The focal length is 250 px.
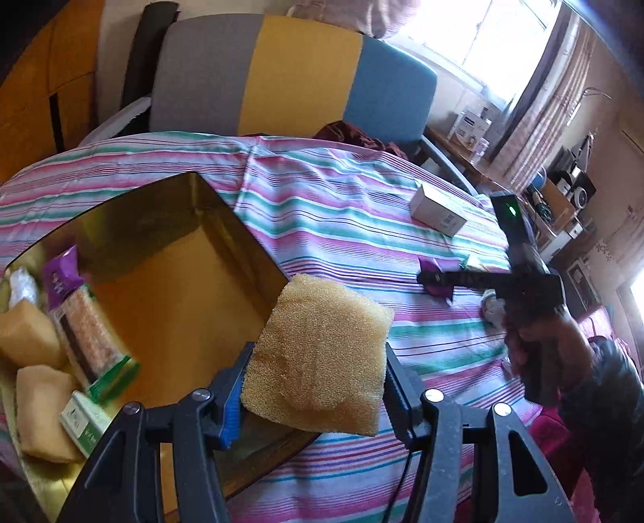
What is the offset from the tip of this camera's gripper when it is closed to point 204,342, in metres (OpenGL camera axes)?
(-0.093, -0.017, -0.056)

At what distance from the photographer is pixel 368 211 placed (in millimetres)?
365

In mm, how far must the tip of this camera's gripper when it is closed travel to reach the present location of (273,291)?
84

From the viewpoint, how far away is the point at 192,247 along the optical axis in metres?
0.236

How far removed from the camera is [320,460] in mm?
154

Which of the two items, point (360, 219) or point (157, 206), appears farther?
point (360, 219)

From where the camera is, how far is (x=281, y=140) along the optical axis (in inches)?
19.16

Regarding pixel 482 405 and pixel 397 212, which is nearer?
pixel 482 405

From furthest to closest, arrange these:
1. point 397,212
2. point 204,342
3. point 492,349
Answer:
point 397,212, point 492,349, point 204,342

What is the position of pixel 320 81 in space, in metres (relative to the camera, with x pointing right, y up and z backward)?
(0.013, 0.726, -0.684)

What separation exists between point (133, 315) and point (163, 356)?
0.051 meters

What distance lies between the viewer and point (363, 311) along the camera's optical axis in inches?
4.10

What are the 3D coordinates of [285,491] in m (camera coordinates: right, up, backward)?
(-0.023, -0.158, -0.134)

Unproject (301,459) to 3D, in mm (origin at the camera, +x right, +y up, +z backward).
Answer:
(-11, -136, -152)

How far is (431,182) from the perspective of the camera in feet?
1.740

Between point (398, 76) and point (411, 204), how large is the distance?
74.4cm

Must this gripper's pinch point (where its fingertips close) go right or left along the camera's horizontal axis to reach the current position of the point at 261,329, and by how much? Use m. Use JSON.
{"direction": "left", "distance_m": 0.048}

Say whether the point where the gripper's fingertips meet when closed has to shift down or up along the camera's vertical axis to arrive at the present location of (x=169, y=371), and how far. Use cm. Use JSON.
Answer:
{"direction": "down", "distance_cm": 3.8}

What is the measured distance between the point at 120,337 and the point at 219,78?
2.989 ft

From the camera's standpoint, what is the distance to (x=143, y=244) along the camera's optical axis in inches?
8.71

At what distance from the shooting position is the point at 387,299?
26.7cm

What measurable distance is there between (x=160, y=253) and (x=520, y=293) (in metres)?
0.357

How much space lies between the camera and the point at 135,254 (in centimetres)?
21.2

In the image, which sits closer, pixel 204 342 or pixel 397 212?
pixel 204 342

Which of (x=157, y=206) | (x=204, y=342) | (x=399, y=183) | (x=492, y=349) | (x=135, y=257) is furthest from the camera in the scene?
(x=399, y=183)

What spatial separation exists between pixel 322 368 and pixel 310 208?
0.266 meters

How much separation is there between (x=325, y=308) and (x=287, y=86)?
0.922m
